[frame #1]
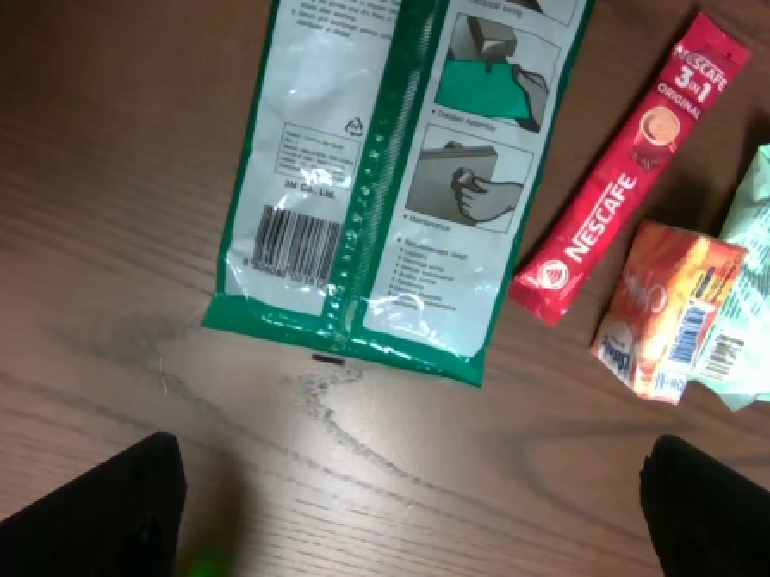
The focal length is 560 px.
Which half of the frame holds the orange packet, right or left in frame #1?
Right
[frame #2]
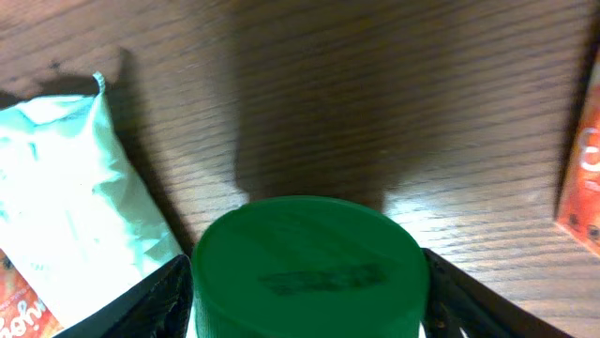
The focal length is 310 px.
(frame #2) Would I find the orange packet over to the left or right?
Left
